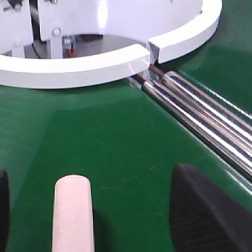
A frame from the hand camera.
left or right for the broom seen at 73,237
left
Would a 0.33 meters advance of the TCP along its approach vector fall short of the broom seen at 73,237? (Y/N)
N
